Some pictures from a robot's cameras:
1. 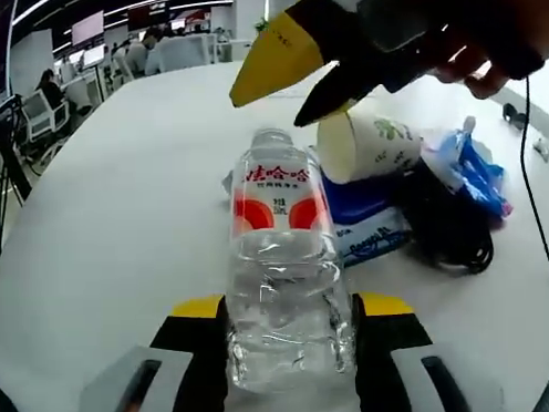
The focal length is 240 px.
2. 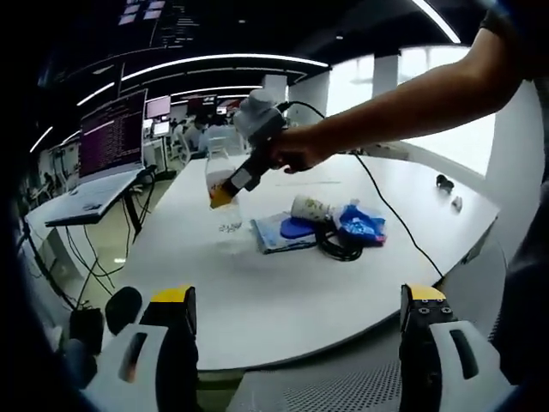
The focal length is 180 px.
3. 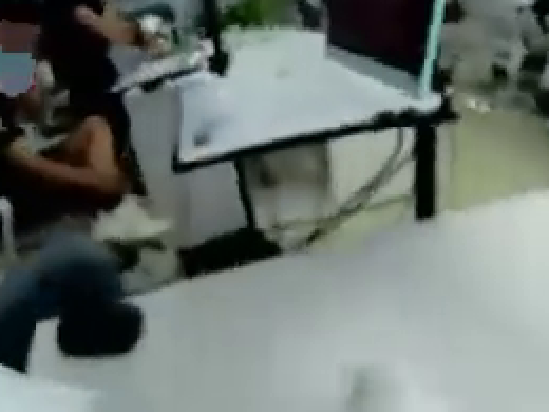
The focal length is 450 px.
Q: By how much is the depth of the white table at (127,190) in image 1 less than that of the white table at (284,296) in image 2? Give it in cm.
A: 5.8cm.
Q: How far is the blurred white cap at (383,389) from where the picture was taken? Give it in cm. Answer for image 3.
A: Approximately 30.3cm.
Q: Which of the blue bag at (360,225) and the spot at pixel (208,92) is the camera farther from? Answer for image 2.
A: The spot at pixel (208,92).
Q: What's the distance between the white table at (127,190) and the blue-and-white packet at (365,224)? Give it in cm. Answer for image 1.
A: Approximately 23.1cm.
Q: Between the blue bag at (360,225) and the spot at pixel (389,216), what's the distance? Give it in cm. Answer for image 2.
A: Approximately 19.7cm.
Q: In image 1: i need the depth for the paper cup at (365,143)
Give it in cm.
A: Approximately 16.9cm.
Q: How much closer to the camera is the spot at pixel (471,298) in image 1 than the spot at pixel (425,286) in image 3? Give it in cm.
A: 28.1cm.
